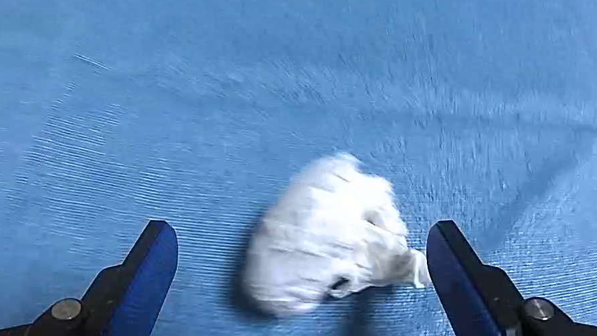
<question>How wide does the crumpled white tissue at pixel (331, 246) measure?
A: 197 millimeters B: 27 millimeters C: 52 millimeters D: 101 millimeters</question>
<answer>C: 52 millimeters</answer>
